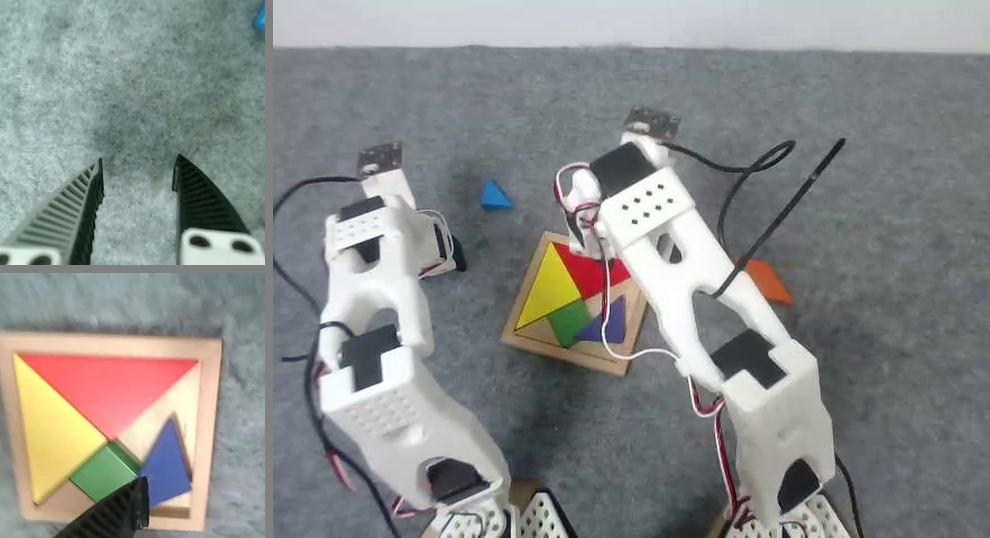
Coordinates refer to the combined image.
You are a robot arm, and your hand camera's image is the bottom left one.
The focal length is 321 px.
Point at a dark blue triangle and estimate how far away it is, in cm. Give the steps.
Position in the image: (167, 464)
Edge pixels: (140, 469), (184, 456)
Span in the image = √((184 − 140)² + (469 − 456)²) = 46 px
Real span ≈ 2.8 cm
Depth = focal length × real span / span in the image = 321 × 2.8 / 46 = 19.5 cm
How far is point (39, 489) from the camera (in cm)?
20.4
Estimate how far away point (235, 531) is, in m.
0.22
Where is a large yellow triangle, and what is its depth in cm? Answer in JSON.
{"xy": [53, 439], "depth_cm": 19.0}
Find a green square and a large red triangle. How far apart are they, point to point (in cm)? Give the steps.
Green square: at (104, 473), depth ≈ 19.5 cm
Large red triangle: at (111, 385), depth ≈ 17.5 cm
Difference in the image plane ≈ 5.1 cm
Depth difference = 19.5 − 17.5 = 2.0 cm
Straight-line distance = √(difference in the image plane² + depth difference²) = √(5.1² + 2.0²) = 5.5 cm
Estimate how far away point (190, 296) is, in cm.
16.4
